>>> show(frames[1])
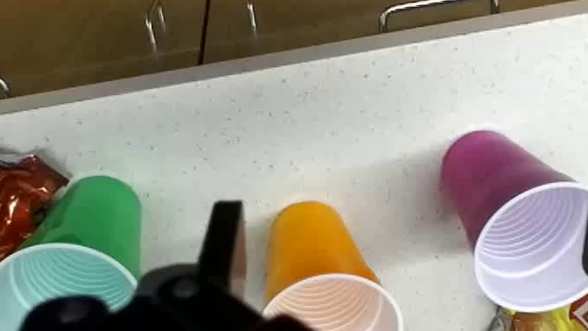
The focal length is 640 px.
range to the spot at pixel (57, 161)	44.9 centimeters
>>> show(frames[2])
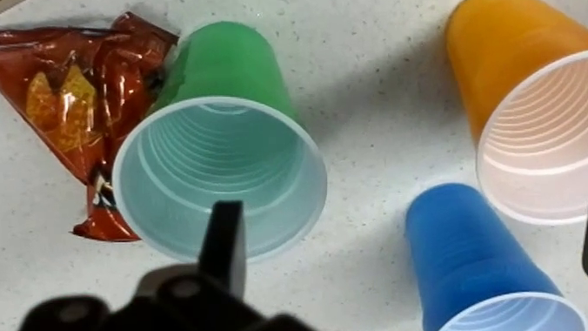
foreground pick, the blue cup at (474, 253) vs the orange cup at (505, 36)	the orange cup
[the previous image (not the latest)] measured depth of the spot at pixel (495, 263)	43.3 centimeters
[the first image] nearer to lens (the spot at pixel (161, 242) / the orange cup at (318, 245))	the orange cup at (318, 245)
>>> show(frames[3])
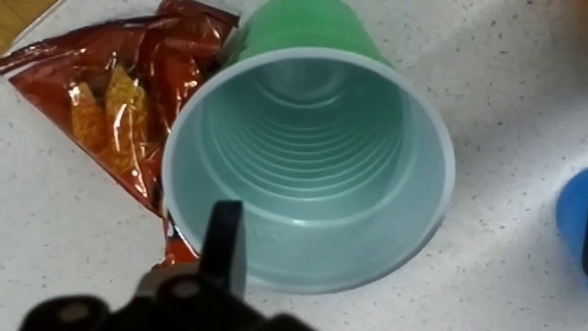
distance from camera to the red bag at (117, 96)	25.8 centimeters
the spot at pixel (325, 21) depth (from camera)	21.4 centimeters
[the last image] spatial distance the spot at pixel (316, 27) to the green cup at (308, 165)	7.2 centimeters
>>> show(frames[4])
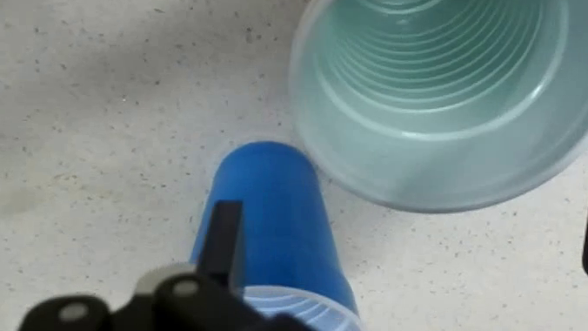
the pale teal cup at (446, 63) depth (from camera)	23.8 centimeters
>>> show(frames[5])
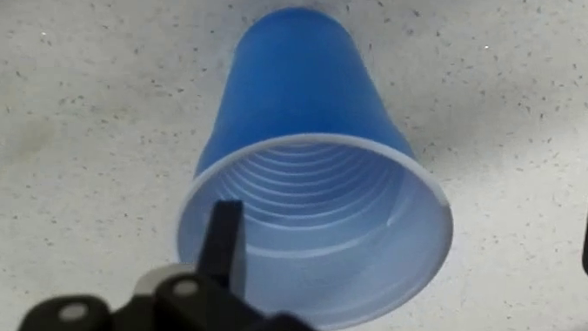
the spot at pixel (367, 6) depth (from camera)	27.4 centimeters
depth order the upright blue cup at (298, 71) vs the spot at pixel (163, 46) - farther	the spot at pixel (163, 46)
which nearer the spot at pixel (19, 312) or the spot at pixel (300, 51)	the spot at pixel (300, 51)
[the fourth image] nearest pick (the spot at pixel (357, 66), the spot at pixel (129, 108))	the spot at pixel (357, 66)
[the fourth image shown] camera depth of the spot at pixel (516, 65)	21.4 centimeters
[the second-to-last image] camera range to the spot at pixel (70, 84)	31.2 centimeters
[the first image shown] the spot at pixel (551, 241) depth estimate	42.3 centimeters
